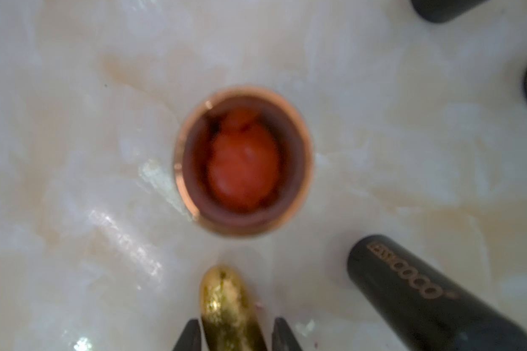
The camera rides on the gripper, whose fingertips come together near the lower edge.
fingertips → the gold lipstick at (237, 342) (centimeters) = 0.9
